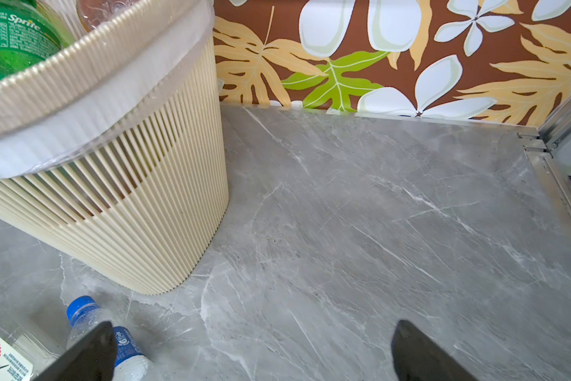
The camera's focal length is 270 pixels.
Does the end effector need a leftward or rightward shift to align with the green bottle at 3,36?
left
Figure out the distance from the fingertips to the beige slatted bin at 128,207.
15.3 cm
Project the fingertip-to-green bottle at 3,36 vector onto the approach axis: how long is it?
12.8 cm
